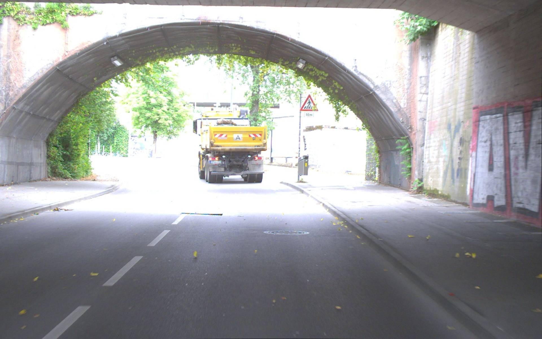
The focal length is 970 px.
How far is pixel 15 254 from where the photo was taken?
14.0m

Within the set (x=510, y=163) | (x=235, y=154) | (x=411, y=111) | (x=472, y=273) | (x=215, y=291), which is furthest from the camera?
(x=235, y=154)

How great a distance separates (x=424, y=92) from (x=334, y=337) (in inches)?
971

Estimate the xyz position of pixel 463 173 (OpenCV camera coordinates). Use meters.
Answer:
(5.30, 0.21, 26.39)

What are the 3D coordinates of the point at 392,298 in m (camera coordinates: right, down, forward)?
(1.32, 1.39, 10.29)

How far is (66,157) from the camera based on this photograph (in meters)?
41.2

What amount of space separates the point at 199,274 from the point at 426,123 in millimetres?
20780

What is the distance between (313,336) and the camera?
8.12m

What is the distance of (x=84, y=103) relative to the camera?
39.8 metres

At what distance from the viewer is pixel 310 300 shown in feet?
33.0

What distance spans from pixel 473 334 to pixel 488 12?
13.8 metres

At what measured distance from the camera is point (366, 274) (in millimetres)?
12283

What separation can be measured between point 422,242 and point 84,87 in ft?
80.1

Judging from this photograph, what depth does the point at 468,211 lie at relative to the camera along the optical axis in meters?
22.9

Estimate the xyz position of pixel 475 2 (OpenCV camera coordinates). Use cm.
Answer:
(431, -339, 2024)

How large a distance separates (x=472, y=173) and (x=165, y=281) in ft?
50.9

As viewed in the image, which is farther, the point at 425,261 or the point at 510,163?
the point at 510,163

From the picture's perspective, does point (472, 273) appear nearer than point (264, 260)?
Yes

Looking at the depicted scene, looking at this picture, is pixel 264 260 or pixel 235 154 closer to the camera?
pixel 264 260

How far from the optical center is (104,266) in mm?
12767

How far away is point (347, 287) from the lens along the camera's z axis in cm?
1107

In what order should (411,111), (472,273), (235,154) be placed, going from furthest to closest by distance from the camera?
(235,154)
(411,111)
(472,273)

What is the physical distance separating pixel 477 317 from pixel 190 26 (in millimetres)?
25204
